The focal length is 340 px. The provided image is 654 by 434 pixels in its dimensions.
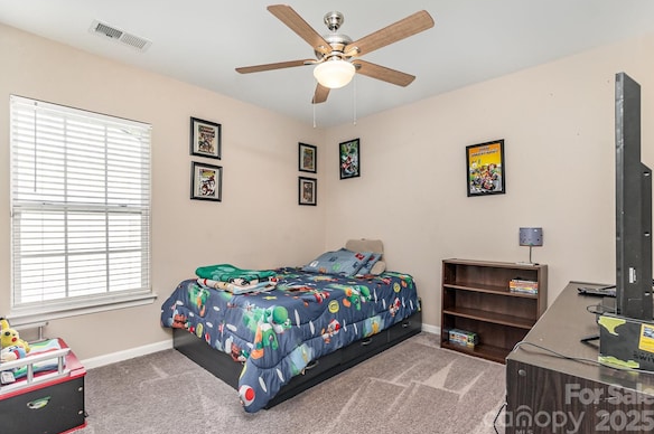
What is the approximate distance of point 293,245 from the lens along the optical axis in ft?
14.3

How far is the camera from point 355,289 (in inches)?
116

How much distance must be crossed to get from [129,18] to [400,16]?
1.83 m

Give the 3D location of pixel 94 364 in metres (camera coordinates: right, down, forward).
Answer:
(-1.87, 1.19, 2.74)

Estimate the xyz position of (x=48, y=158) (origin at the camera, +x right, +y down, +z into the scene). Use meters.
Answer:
(-2.11, -0.45, 2.55)

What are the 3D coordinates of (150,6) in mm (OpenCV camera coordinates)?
(-1129, -1351, 2142)

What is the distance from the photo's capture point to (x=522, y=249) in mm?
3113

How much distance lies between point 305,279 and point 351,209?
1.38 m

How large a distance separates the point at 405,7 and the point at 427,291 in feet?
8.95

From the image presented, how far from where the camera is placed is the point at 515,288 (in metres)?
2.96

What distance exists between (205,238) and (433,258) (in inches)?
95.1

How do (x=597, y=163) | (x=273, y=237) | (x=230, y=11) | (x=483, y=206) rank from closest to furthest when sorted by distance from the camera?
(x=230, y=11) < (x=597, y=163) < (x=483, y=206) < (x=273, y=237)

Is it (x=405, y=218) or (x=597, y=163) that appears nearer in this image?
(x=597, y=163)

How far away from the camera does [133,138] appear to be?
3.00 m

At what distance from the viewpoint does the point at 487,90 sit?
3.32 m

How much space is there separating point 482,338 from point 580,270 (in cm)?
106

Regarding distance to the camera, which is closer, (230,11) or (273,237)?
(230,11)

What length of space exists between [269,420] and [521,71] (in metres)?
3.48

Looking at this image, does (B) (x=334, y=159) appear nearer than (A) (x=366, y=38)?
No

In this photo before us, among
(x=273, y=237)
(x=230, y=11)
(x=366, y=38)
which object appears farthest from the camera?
(x=273, y=237)

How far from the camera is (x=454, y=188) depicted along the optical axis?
354cm

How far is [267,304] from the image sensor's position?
2.34 m

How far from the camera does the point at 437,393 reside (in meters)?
2.39
